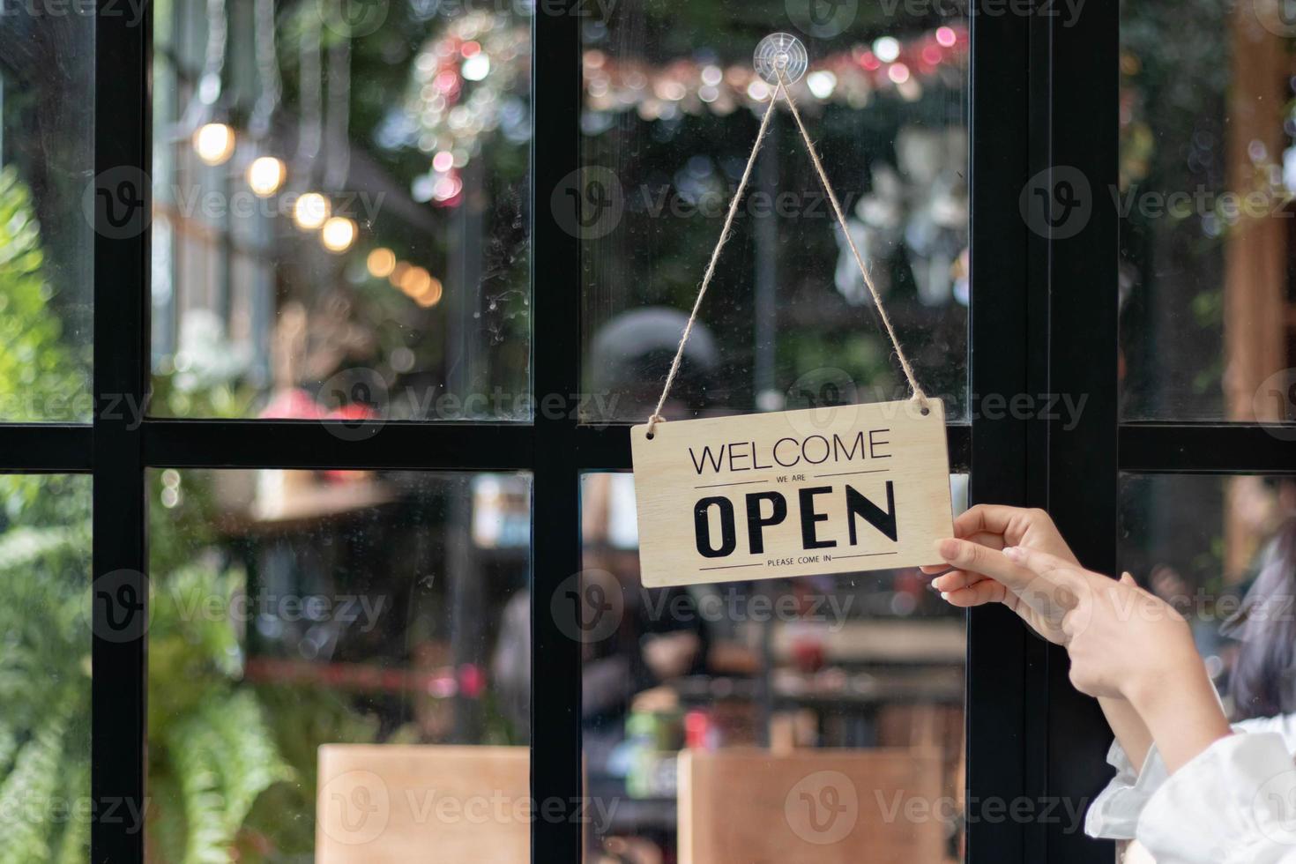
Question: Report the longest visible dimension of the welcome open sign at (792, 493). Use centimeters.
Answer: 19.8 cm

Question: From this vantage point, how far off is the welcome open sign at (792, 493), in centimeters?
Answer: 81.7 cm

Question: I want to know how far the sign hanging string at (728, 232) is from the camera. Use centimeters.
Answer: 90.5 cm

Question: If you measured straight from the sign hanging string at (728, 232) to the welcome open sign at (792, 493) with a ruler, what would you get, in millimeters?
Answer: 204 mm

